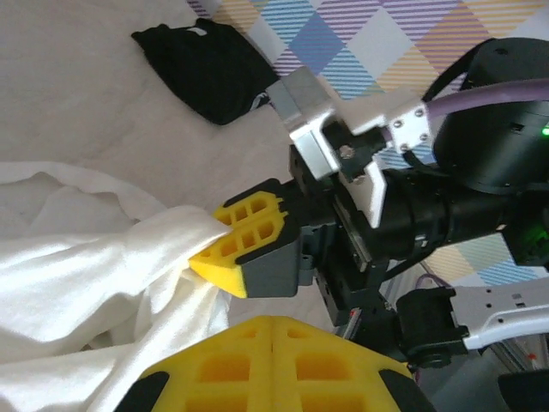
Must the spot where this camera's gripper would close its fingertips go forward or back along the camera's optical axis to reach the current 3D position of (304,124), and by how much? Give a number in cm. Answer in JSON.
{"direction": "forward", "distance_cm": 4.7}

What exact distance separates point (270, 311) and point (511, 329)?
0.270 m

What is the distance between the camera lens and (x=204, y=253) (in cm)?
19.4

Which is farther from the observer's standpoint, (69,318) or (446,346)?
(446,346)

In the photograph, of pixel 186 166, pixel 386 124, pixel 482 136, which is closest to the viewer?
pixel 386 124

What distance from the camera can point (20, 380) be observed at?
0.591 feet

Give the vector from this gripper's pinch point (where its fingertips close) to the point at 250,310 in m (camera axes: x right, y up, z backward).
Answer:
(-0.025, -0.090, -0.317)

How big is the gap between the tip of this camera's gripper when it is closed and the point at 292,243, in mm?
86

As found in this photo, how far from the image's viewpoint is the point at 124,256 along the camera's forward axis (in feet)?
0.613

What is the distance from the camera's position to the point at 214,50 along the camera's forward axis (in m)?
0.580

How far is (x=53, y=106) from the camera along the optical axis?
38.7 centimetres

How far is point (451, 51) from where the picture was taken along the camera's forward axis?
1.834 feet

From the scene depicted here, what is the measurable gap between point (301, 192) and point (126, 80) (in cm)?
39.3

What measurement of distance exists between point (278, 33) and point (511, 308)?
2.040 ft

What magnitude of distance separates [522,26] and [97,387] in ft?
2.258

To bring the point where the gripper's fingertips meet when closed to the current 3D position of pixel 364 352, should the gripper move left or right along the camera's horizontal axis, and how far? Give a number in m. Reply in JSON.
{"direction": "right", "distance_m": 0.019}

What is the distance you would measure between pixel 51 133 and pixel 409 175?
37.0 centimetres

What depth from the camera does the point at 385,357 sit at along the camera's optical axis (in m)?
0.068

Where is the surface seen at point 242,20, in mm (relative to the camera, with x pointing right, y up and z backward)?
(-58, 400, -716)

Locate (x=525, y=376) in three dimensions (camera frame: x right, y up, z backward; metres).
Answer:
(0.491, -0.325, -0.641)

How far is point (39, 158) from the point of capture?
0.347 m

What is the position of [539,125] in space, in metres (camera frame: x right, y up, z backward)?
(0.120, 0.036, -0.148)

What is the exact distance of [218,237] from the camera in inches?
7.49

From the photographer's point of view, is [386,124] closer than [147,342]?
Yes

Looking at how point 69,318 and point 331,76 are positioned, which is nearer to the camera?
point 69,318

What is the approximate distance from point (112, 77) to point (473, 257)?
726mm

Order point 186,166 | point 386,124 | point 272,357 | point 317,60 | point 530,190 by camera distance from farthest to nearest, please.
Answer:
1. point 317,60
2. point 186,166
3. point 530,190
4. point 386,124
5. point 272,357
